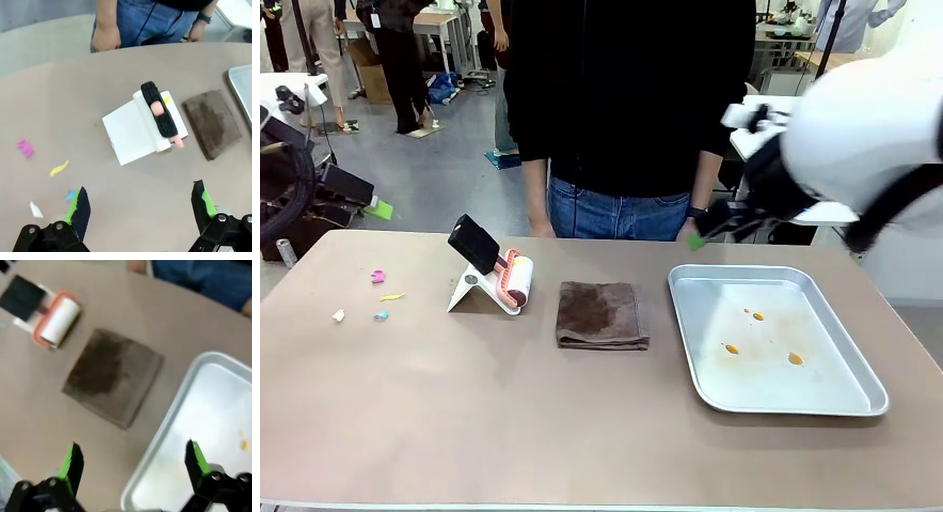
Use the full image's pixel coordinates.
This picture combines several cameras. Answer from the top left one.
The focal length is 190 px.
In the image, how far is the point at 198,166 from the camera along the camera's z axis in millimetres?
422

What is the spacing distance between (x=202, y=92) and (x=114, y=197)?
0.361 meters

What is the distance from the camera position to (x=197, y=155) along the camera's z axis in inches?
16.96

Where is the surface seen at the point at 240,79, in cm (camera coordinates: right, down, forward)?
(41.3, -16.9, 58.9)

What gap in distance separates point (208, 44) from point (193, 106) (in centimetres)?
30.6

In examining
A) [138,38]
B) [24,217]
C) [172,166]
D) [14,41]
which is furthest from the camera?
[14,41]

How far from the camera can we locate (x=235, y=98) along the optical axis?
54.6 centimetres

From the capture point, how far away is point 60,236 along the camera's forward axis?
0.078 m

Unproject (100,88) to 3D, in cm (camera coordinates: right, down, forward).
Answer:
(-5.6, -8.1, 40.4)

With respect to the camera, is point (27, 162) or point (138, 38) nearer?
point (27, 162)

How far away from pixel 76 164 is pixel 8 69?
1.215m

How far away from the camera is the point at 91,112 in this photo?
1.255 feet

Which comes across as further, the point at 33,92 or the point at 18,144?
the point at 33,92

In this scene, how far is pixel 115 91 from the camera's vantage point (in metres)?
0.415

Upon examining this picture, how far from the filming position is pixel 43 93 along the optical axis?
1.186 ft

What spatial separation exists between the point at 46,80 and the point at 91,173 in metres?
0.215

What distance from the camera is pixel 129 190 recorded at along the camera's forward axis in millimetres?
358
